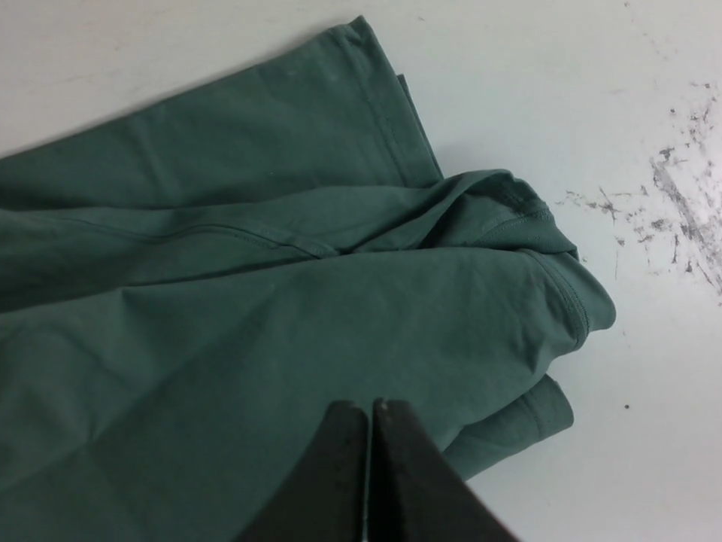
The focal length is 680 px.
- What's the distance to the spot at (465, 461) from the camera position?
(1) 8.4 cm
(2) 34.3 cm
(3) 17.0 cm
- 2
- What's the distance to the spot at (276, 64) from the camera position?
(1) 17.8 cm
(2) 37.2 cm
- 2
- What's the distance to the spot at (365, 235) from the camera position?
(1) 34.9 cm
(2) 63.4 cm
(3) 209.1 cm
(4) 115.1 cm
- 1
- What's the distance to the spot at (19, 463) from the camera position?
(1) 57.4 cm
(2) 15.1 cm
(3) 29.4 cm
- 3
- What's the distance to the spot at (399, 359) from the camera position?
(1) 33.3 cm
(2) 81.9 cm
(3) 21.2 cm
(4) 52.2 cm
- 1
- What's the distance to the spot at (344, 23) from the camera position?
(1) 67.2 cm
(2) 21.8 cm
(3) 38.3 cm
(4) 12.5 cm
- 3
